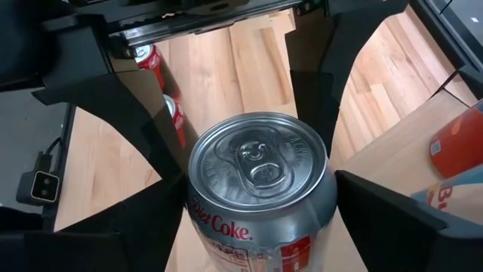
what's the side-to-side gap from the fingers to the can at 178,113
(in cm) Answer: 9cm left
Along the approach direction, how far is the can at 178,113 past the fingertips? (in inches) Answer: 8in
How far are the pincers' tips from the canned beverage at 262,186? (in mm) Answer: 22mm
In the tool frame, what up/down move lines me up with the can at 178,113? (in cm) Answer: 3cm down
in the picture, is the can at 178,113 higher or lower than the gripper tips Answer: higher
